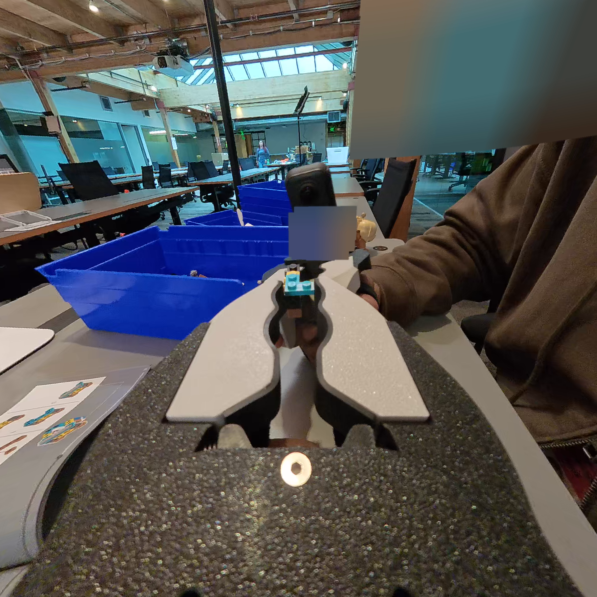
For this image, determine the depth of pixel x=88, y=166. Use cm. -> Roughly 255.1 centimeters.
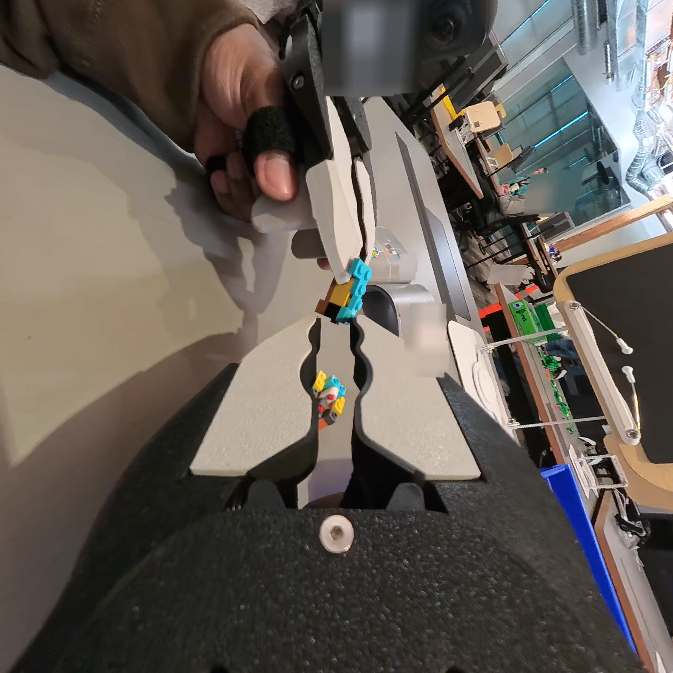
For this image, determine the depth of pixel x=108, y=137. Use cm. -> Roughly 17.7 centimeters.
